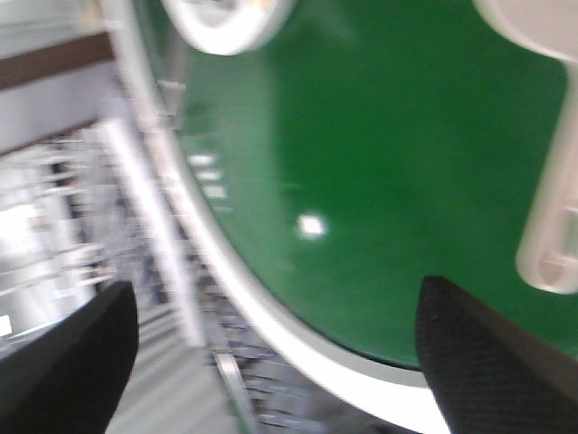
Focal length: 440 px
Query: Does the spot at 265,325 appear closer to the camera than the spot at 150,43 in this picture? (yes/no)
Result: Yes.
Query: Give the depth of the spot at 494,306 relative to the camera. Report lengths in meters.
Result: It's 0.411 meters away.
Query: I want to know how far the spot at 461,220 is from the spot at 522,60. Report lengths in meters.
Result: 0.151 meters
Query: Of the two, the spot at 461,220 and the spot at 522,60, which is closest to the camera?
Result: The spot at 522,60, by the look of it.
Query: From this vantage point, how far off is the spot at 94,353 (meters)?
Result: It's 0.093 meters away.
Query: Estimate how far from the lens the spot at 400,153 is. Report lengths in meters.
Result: Looks like 0.454 meters.
